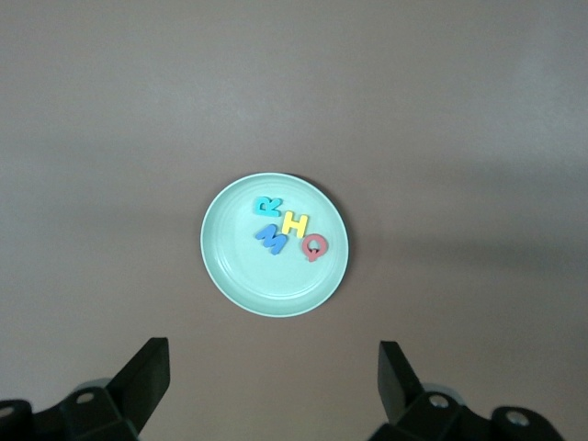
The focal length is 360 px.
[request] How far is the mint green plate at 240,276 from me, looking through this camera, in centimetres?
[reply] Around 50.8 cm
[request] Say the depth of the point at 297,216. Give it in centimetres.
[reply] Around 47.8 cm
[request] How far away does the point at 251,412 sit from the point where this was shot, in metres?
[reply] Around 0.569 m
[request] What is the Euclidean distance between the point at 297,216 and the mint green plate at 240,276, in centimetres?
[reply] Around 12.1 cm
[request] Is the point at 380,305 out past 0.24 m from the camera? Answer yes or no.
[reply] Yes
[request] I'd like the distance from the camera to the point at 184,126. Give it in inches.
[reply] Around 18.8 in
